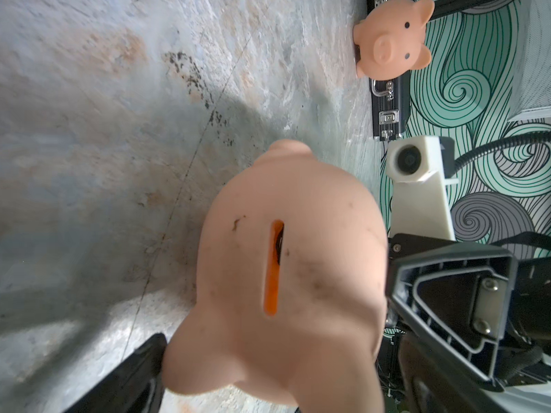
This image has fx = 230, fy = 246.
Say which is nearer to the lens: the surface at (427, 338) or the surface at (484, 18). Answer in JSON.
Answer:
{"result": "surface at (427, 338)"}
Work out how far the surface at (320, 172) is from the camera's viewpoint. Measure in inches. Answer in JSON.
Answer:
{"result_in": 3.7}
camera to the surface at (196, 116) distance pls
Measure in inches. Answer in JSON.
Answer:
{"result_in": 5.4}
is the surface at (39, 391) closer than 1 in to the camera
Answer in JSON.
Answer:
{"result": false}
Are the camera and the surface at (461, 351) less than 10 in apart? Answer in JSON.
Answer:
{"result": true}
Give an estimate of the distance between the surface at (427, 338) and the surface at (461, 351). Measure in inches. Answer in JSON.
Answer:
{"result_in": 1.2}
